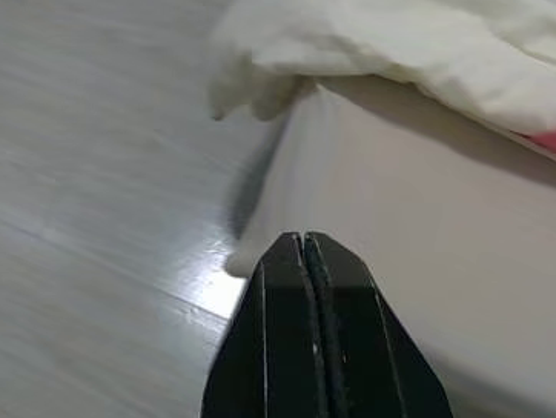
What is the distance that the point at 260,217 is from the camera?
0.391 meters

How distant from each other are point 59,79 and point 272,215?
0.591 m

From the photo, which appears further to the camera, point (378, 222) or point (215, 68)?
point (215, 68)

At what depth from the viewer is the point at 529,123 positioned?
331 millimetres

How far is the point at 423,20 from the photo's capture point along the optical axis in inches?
13.67

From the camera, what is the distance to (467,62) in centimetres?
33.7

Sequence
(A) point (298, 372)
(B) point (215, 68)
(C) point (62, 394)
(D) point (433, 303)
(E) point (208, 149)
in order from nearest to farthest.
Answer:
1. (A) point (298, 372)
2. (D) point (433, 303)
3. (B) point (215, 68)
4. (C) point (62, 394)
5. (E) point (208, 149)

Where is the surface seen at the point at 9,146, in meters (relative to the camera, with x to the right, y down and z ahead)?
(-0.363, -0.084, 0.824)

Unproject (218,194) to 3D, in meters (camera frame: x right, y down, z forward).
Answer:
(-0.077, -0.020, 0.814)

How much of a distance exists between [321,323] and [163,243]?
0.725 metres

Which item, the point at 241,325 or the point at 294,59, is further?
the point at 294,59

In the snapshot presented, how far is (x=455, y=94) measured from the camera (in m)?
0.336

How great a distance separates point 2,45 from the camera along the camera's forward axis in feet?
2.808

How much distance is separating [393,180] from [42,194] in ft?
1.918

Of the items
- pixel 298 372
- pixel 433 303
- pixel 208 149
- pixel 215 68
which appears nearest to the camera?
pixel 298 372

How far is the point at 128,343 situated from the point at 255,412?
2.321 ft

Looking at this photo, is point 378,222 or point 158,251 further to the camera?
point 158,251

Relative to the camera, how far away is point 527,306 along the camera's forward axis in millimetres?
346

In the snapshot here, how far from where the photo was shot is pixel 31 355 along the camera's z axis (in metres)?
0.736

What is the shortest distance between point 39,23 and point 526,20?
73.2cm

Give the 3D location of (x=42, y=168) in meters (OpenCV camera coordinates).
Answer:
(-0.315, -0.055, 0.819)

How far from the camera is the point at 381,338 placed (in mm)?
80

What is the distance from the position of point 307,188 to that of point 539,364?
6.16 inches
